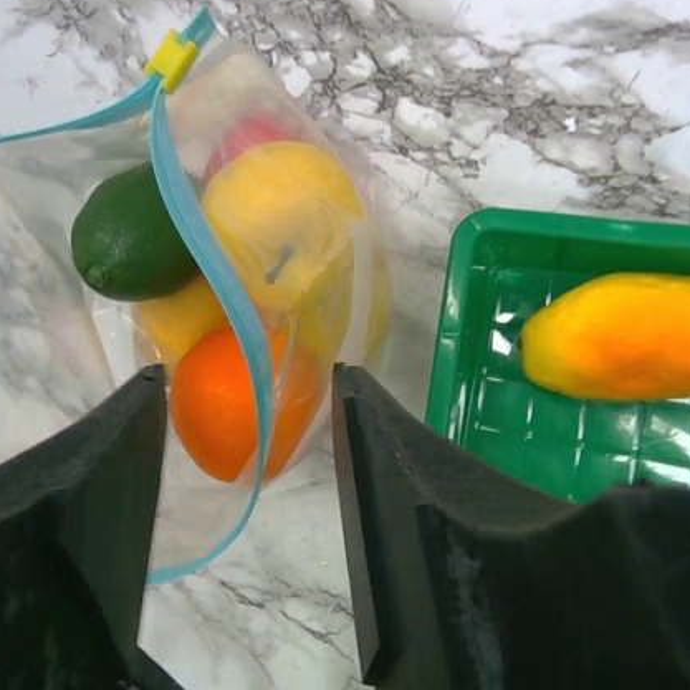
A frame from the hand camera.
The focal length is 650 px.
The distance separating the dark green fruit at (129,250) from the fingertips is 154 millimetres.
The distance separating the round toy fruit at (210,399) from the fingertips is 144 millimetres.
